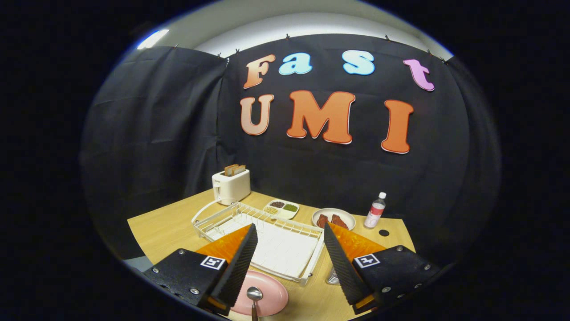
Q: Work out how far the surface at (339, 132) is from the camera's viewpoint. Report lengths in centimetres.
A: Approx. 66.7 centimetres
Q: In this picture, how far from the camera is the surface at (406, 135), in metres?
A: Approx. 0.516 metres
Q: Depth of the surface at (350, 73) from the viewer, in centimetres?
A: Approx. 56.1 centimetres
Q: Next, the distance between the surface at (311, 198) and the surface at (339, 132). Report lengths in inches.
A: Approx. 17.5 inches
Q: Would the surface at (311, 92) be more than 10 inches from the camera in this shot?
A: Yes
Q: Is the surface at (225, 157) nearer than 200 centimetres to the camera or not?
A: Yes
